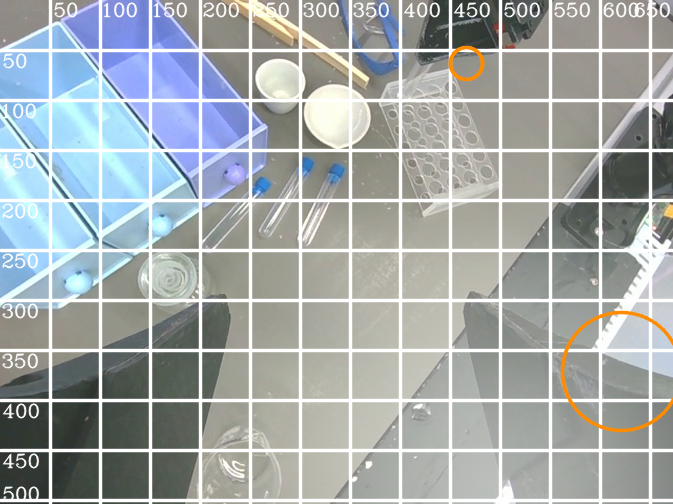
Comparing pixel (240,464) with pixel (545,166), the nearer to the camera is pixel (240,464).
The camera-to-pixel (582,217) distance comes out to 43.8 cm.
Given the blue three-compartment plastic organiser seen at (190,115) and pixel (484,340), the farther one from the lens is the blue three-compartment plastic organiser seen at (190,115).
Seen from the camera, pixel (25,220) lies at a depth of 35.2 cm.
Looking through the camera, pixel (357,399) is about 37.3 cm away.
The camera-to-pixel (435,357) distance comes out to 39.2 cm.
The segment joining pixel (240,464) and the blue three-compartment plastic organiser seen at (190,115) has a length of 32.1 cm.
